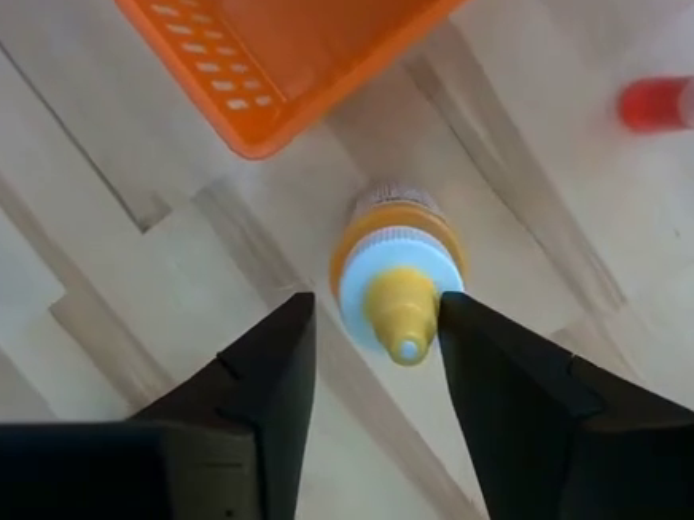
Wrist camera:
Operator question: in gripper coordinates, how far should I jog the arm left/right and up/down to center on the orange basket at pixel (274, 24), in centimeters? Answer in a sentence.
It's 3.6 cm to the left and 6.1 cm up in the gripper's frame.

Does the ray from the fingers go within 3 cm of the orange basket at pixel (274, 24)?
No.

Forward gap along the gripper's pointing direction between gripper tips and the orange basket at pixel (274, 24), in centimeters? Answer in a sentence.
Measured along the approach axis, the fingertips are short of the orange basket at pixel (274, 24) by 11.1 cm.

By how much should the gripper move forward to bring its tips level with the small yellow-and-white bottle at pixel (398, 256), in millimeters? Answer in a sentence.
Looking down the gripper's axis, the fingertips are behind the small yellow-and-white bottle at pixel (398, 256) by 8 mm.

